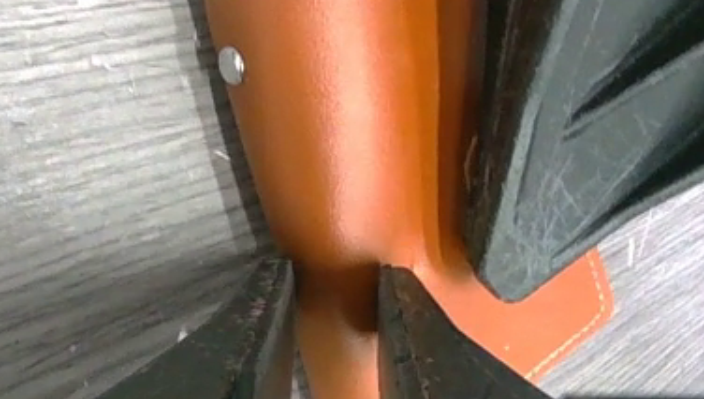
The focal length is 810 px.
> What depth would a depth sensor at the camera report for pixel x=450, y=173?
15.6 centimeters
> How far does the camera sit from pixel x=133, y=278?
13.6 centimeters
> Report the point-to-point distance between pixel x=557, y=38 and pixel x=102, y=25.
7.3 centimeters
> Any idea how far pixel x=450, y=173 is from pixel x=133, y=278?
6.2 centimeters
